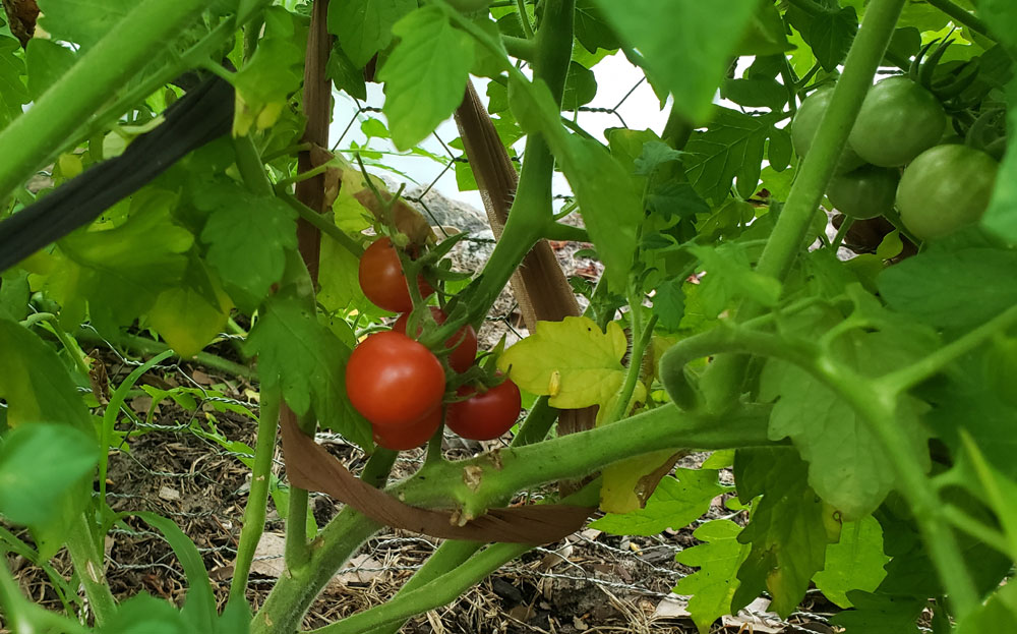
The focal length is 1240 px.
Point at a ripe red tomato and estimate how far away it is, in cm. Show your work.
Location: (394, 380)
Opposite edges: (347, 363), (441, 396)
Size in pixels = √((441 − 347)² + (396 − 363)²) = 100 px
Actual size ≈ 2.9 cm
Distance from the camera = focal length × actual size / size in pixels = 1240 × 2.9 / 100 = 36.0 cm
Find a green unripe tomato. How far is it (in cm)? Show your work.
Location: (945, 190)
Opposite edges: (903, 221), (992, 157)
Size in pixels = √((992 − 903)² + (221 − 157)²) = 110 px
Actual size ≈ 3.0 cm
Distance from the camera = focal length × actual size / size in pixels = 1240 × 3.0 / 110 = 33.8 cm
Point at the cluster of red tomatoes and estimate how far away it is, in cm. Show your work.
Location: (417, 369)
Opposite edges: (360, 260), (472, 439)
Size in pixels = √((472 − 360)² + (439 − 260)²) = 211 px
Actual size ≈ 6.6 cm
Distance from the camera = focal length × actual size / size in pixels = 1240 × 6.6 / 211 = 38.8 cm
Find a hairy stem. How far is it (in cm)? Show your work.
Location: (256, 494)
Opposite edges: (238, 599), (275, 392)
Size in pixels = √((275 − 238)² + (599 − 392)²) = 210 px
Actual size ≈ 7.1 cm
Distance from the camera = focal length × actual size / size in pixels = 1240 × 7.1 / 210 = 41.9 cm
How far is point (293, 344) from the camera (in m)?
0.35
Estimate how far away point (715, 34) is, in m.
0.21
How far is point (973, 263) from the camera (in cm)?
27.7
